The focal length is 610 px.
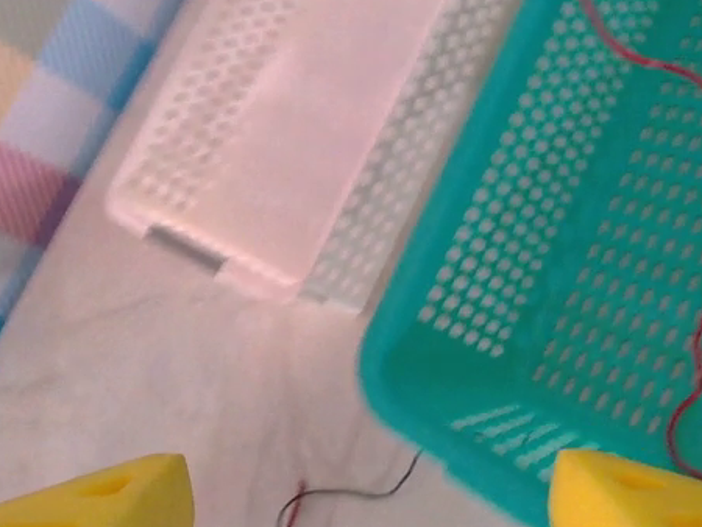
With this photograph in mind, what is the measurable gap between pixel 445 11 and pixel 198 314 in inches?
11.47

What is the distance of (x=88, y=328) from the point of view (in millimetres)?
556

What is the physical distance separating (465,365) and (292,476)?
0.504 ft

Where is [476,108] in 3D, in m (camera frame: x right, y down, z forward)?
(0.060, -0.074, 0.291)

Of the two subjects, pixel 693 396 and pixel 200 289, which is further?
pixel 200 289

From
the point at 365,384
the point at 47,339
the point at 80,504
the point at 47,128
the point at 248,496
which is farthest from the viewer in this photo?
the point at 47,128

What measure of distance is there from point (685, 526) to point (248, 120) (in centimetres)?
48.6

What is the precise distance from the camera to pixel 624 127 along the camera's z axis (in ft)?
1.159

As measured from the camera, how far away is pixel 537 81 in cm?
29.9

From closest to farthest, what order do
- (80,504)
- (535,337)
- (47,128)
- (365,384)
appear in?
(80,504)
(365,384)
(535,337)
(47,128)

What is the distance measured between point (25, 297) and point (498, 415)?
51.8 cm

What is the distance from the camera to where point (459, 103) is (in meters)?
0.408

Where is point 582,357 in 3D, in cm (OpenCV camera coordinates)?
(12.6, 5.1, 33.1)

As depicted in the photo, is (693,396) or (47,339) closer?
(693,396)

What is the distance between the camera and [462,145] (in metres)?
0.289

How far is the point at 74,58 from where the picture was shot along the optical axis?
2.090 ft

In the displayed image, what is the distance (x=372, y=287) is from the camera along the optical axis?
0.406 meters

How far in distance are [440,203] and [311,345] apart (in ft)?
0.586

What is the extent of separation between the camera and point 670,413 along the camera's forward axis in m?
0.301

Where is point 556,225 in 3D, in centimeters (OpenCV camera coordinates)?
(11.6, -2.2, 34.4)

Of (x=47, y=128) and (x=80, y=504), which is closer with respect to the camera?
(x=80, y=504)

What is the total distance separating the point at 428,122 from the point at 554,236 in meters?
0.106

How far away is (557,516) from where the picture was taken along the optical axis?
0.092 metres
